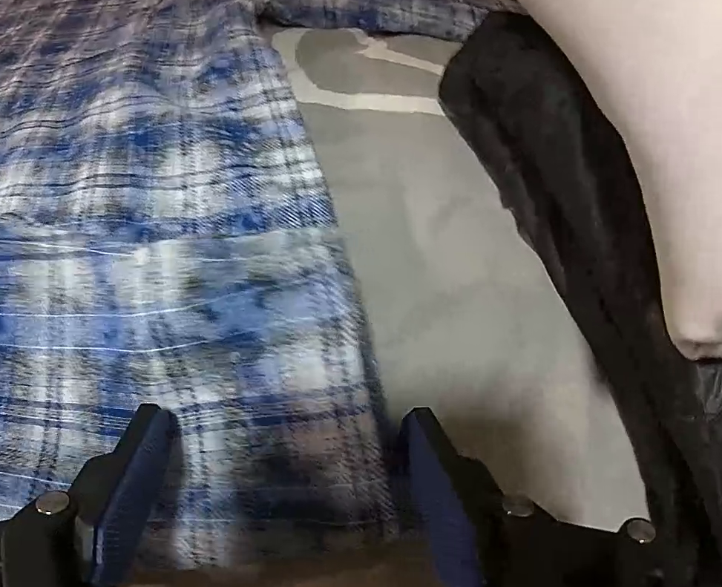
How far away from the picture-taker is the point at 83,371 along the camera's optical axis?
0.388ft

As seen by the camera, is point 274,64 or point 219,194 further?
point 274,64

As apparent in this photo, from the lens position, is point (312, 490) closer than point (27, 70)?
Yes

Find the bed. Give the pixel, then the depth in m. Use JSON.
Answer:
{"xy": [470, 276], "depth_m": 0.173}

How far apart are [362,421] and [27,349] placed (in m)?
0.110

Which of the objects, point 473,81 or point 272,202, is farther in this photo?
point 473,81

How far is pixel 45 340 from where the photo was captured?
0.122 m

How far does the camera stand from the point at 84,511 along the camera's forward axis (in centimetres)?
6.5

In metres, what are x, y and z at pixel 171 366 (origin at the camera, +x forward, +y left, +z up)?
(0.123, 0.054, -0.021)

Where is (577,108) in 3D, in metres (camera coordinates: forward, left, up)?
(0.155, -0.088, 0.071)

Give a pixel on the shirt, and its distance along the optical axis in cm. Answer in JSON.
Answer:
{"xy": [47, 217], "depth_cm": 15.1}

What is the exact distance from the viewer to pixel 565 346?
0.161 metres

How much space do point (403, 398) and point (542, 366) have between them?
0.057 meters

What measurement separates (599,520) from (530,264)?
10.4cm

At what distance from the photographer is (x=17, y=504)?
9.1 centimetres

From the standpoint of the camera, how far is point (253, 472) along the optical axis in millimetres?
114

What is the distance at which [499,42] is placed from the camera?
0.195 m

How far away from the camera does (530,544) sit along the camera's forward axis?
0.068 m

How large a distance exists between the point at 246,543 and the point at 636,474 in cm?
13.7
